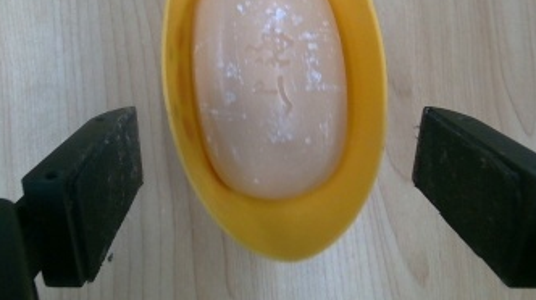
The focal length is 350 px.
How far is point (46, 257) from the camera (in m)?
0.067
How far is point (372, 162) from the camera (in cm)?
12.3
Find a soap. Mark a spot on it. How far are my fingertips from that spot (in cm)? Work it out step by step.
Where the fingertips would meet: at (277, 128), depth ≈ 11.2 cm
Soap: at (270, 86), depth ≈ 12.4 cm
Ahead = object depth − fingertip depth = 12.4 − 11.2 = 1.2 cm
Right of the fingertips ≈ -0.2 cm
Down from the fingertips ≈ -1.4 cm
Total distance = √(ahead² + right² + down²) = √(1.2² + (-0.2)² + (-1.4)²) = 1.9 cm
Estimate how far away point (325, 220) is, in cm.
12.4
